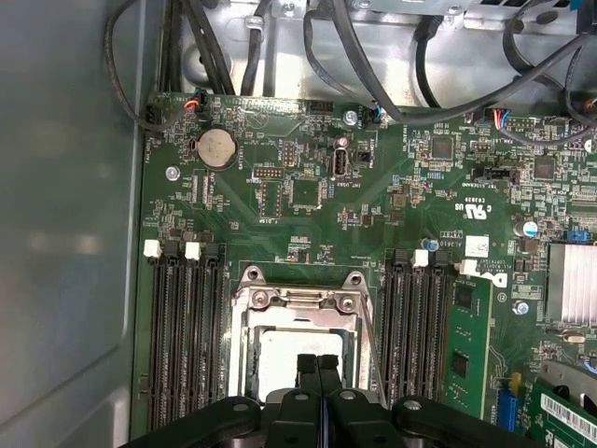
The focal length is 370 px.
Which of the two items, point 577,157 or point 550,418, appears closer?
point 550,418

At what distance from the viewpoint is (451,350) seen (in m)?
0.191

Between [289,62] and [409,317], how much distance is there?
160 millimetres

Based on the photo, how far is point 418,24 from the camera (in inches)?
8.41

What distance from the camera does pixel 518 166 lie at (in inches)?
8.02

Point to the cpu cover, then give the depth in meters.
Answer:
[300,299], 0.196 meters

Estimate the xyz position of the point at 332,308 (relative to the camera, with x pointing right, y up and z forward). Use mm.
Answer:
(19, -43, 197)

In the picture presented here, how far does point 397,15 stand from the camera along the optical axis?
8.42 inches

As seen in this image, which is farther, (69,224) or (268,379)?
(268,379)

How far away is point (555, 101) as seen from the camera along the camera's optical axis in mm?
216

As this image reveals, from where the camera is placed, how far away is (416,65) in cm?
20.8

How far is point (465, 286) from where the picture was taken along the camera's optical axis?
18.5cm

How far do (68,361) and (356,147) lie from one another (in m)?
0.167

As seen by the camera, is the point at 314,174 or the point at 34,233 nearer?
the point at 34,233

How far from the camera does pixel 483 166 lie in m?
0.204

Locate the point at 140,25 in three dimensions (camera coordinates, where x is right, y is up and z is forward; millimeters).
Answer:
(-81, 105, 190)

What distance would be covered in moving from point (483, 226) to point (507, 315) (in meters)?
0.051

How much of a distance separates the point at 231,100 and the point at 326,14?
0.076m
